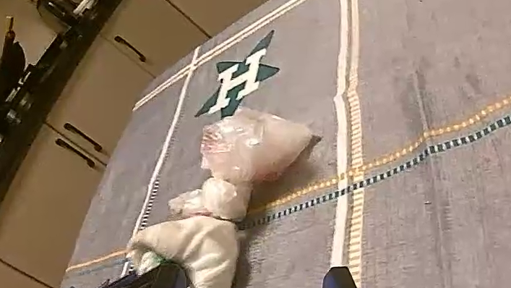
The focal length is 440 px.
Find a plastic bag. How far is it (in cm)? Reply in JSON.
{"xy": [249, 147], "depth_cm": 25.2}
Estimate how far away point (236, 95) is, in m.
0.39
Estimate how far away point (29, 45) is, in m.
1.70
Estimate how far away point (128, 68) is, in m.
1.39
